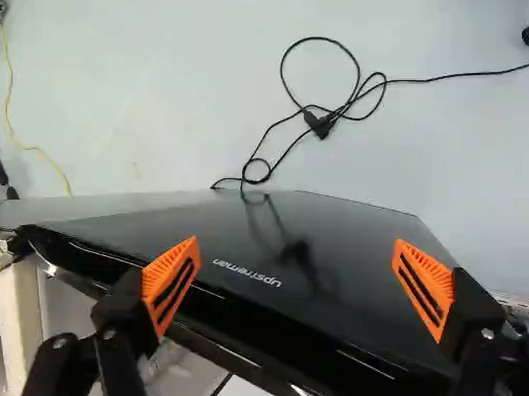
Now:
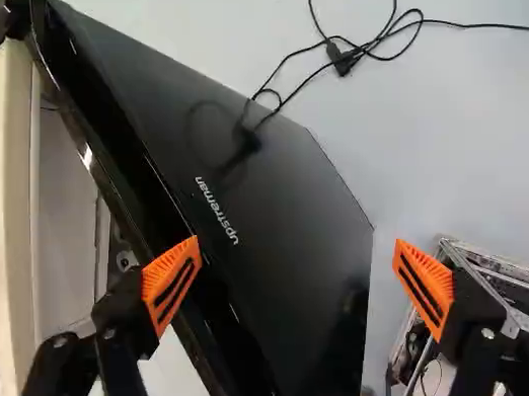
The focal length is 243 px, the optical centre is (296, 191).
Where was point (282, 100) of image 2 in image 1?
[271, 166]
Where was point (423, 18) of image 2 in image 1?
[386, 79]
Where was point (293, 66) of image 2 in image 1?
[276, 135]
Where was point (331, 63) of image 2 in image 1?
[311, 129]
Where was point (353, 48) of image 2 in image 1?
[328, 113]
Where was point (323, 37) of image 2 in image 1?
[299, 107]
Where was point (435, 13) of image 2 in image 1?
[396, 73]
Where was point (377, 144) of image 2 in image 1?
[367, 197]
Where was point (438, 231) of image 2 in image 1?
hidden
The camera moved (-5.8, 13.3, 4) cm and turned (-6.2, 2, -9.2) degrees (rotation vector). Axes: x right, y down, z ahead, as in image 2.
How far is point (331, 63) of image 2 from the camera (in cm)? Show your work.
In image 1: (311, 129)
Lens distortion: small
With the camera's turn undone = (311, 129) rotated by (6.2, -2, 9.2) degrees = (315, 103)
Parallax in y = 103 − 63 = 40 px
Pixels from centre = 103 − 191 = -88 px
Depth = (focal length × move down − pixels from centre × move ahead) ÷ parallax = (243 × 13.3 − (-88) × 4) ÷ 40 = (3231.9 − (-352)) ÷ 40 = 3583.9 ÷ 40 = 89.6 cm
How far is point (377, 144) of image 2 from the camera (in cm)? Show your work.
In image 1: (367, 197)
Lens distortion: small
With the camera's turn undone = (367, 197) rotated by (6.2, -2, 9.2) degrees = (358, 181)
Parallax in y = 181 − 144 = 37 px
Pixels from centre = 181 − 191 = -10 px
Depth = (focal length × move down − pixels from centre × move ahead) ÷ parallax = (243 × 13.3 − (-10) × 4) ÷ 37 = (3231.9 − (-40)) ÷ 37 = 3271.9 ÷ 37 = 88.4 cm
